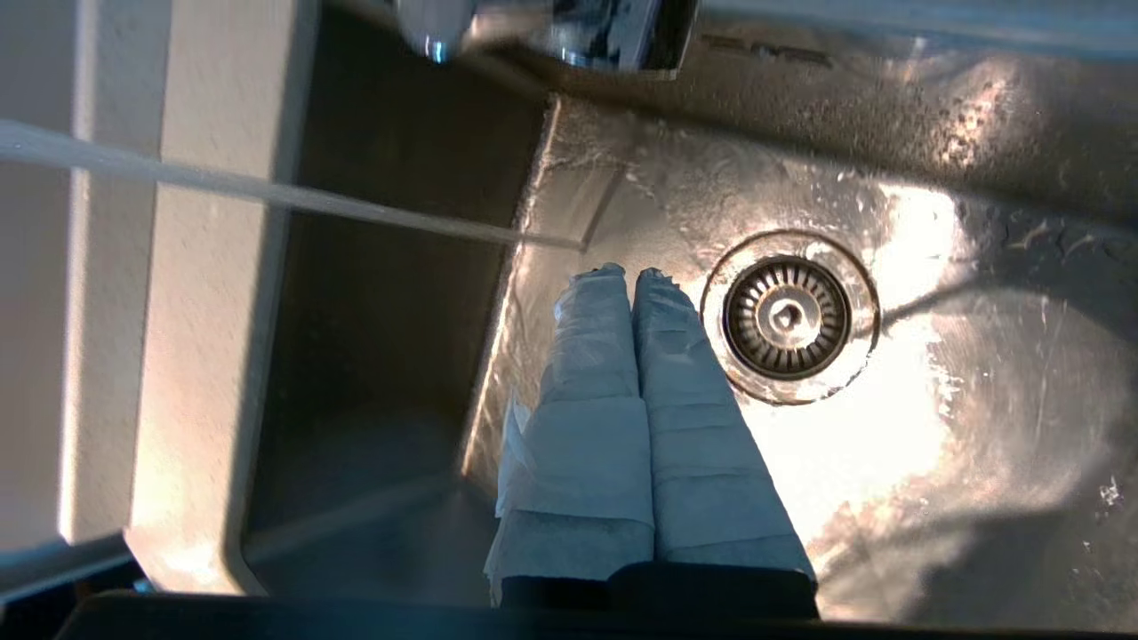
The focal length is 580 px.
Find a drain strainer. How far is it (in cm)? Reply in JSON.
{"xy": [788, 312], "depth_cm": 39.2}
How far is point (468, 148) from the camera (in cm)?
43.7
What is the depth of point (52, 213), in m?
0.390
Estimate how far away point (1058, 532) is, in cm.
31.3
